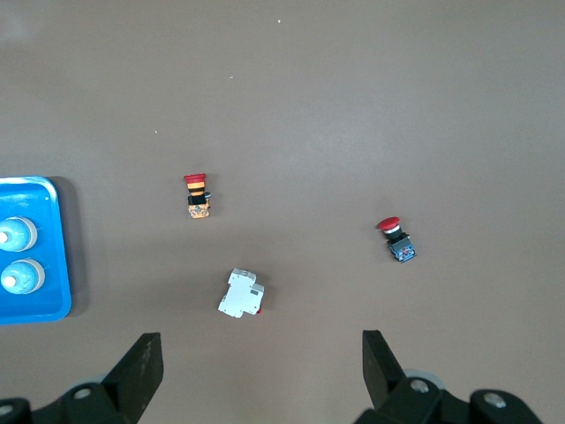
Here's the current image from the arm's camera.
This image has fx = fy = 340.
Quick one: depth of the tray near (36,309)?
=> 637 mm
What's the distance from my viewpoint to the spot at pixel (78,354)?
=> 655 mm
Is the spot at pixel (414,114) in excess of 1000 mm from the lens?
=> no
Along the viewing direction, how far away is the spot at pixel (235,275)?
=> 603 mm
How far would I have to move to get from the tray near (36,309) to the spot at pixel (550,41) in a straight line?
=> 1051 mm
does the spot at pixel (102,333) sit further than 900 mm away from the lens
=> no
